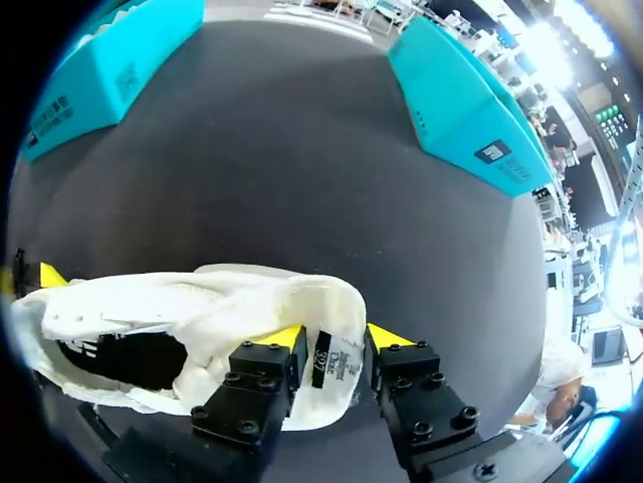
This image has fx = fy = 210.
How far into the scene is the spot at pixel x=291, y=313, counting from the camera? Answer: Roughly 11.5cm from the viewpoint.
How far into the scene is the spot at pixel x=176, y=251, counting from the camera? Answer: Roughly 13.6cm from the viewpoint.
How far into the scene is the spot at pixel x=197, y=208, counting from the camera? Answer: Roughly 14.8cm from the viewpoint.
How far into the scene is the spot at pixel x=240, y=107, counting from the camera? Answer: Roughly 17.6cm from the viewpoint.
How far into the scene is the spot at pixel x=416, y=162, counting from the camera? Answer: Roughly 25.2cm from the viewpoint.
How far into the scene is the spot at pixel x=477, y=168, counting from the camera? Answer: Roughly 28.8cm from the viewpoint.
